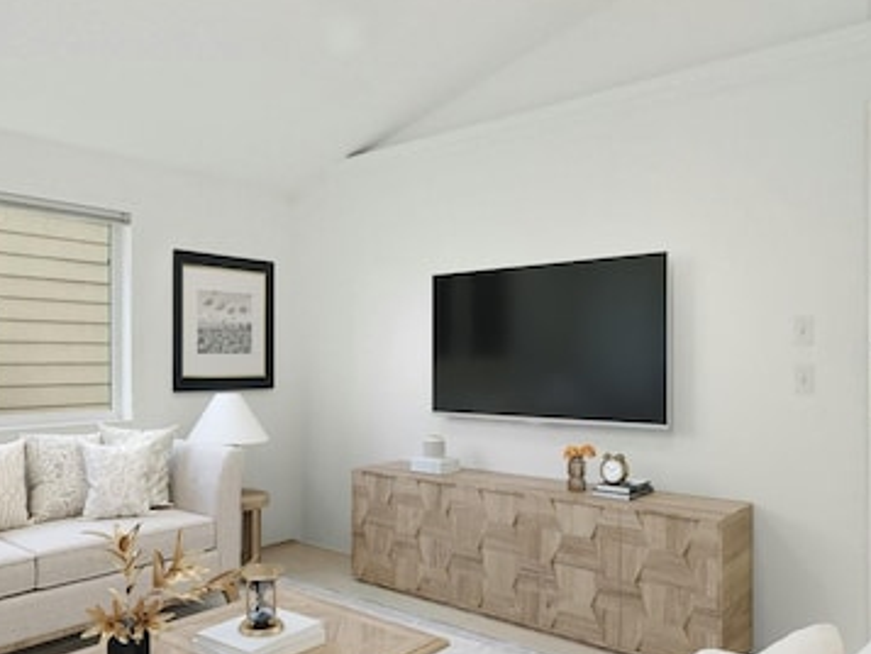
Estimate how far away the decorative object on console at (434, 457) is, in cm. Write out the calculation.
Opposite edges: (409, 464), (459, 464)
True span ~ 27.9 cm
Span in pixels = 459 - 409 = 50 px
Focal length ~ 750 px
Depth = focal length * true span / span in pixels = 750 * 27.9 / 50 = 418.5 cm
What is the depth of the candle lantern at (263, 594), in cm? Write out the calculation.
Opposite edges: (261, 562), (260, 636)
True span ~ 23.2 cm
Span in pixels = sqrt((261 - 260)**2 + (636 - 562)**2) = 74 px
Depth = focal length * true span / span in pixels = 750 * 23.2 / 74 = 235.1 cm
